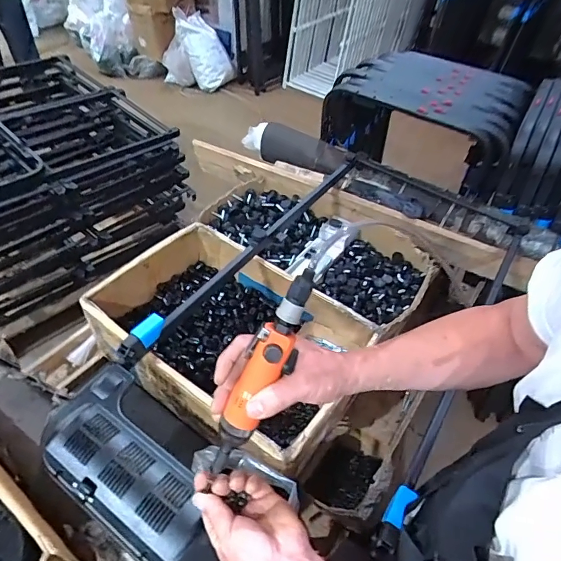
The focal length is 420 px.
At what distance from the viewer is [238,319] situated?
98.5cm

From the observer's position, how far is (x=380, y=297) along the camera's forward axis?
3.359 ft

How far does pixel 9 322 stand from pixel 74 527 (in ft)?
4.493

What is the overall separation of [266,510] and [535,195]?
1.010 m

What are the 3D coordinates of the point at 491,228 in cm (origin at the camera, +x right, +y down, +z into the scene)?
(54.1, -13.3, 107.8)

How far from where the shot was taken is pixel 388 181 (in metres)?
1.184

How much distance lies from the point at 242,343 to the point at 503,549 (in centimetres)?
29.1

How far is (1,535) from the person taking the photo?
50.0 centimetres

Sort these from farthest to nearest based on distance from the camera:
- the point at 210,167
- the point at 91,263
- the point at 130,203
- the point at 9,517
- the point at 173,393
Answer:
the point at 130,203, the point at 91,263, the point at 210,167, the point at 173,393, the point at 9,517

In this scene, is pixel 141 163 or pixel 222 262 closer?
pixel 222 262

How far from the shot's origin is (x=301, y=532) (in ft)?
1.469

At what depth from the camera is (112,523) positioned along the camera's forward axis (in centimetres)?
53.0

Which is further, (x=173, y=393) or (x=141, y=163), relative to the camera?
(x=141, y=163)

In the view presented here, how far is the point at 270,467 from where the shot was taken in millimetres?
673

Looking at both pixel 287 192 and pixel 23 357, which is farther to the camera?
pixel 23 357

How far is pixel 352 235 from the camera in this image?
1.148 m

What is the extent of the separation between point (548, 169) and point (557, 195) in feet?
0.311

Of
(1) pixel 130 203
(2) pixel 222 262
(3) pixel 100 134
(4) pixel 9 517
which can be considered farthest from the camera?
(3) pixel 100 134

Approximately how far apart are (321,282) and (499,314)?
0.588 metres

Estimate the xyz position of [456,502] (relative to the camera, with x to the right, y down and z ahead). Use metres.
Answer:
(0.152, 0.193, 0.364)

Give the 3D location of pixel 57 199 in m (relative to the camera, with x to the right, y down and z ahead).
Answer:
(-0.837, -0.304, 1.583)

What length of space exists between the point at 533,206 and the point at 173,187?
1546 millimetres

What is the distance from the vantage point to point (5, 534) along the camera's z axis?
1.641 feet
